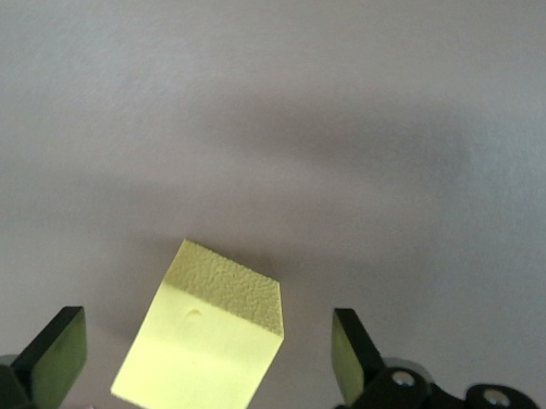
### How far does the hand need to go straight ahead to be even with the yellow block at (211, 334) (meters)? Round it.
Approx. 0.02 m

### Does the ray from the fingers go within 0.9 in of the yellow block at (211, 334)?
Yes

